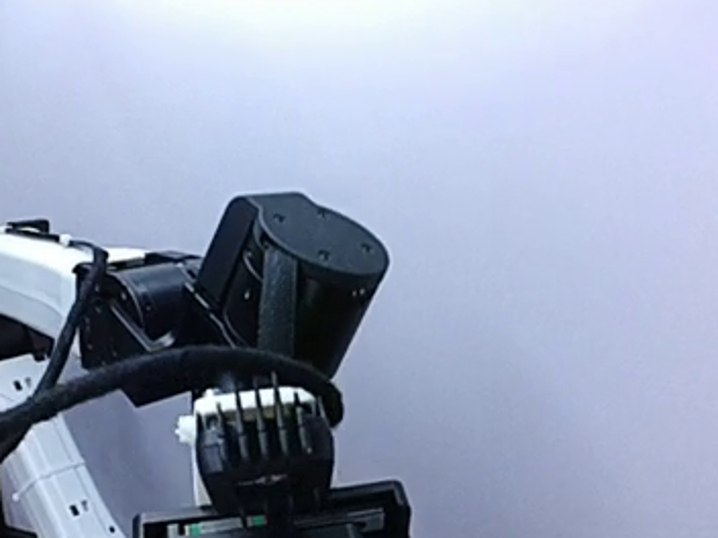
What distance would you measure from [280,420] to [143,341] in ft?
0.497

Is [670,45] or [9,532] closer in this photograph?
[670,45]

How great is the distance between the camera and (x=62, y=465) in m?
0.469

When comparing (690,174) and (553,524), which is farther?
(553,524)

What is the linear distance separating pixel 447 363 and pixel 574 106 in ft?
0.817

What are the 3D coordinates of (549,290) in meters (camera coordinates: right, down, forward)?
(0.166, 0.017, 0.593)

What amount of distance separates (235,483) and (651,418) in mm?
538

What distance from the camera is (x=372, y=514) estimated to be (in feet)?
0.783

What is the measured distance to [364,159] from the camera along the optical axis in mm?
578

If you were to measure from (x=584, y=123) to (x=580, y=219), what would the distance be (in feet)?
0.269

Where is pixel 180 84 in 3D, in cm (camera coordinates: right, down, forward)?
(-15.2, -15.9, 57.4)

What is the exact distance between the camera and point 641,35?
0.537 metres

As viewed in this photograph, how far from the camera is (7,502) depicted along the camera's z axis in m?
0.693

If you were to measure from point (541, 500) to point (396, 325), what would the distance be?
0.227 meters

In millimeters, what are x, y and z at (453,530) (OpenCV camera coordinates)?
(93, 256, 646)

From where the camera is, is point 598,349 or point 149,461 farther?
point 149,461

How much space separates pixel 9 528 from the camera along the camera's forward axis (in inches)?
27.36

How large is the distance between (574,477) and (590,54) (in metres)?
0.390

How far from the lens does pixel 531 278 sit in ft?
1.937

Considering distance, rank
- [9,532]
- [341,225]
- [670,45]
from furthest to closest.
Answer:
[9,532] > [670,45] > [341,225]

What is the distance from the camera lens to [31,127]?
1.935 ft

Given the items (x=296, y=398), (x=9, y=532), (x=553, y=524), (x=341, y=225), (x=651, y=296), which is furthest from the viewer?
(x=9, y=532)

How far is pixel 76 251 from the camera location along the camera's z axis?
37.3cm
